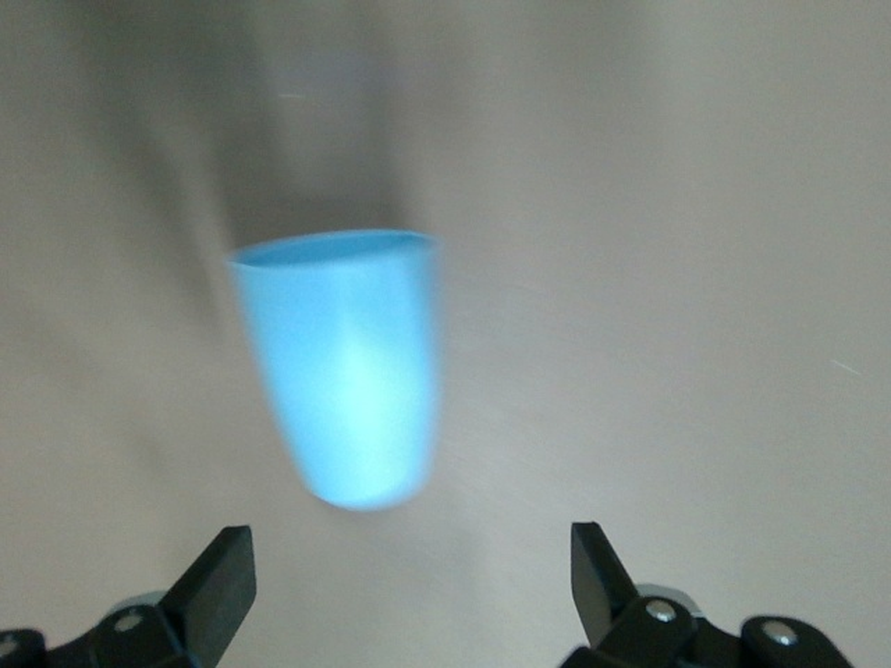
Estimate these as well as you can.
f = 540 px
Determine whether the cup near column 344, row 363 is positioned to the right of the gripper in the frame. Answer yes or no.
No.
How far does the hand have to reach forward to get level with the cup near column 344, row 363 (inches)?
1.7
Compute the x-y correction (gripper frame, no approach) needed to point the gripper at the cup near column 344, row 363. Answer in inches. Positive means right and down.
[-1.1, -1.8]
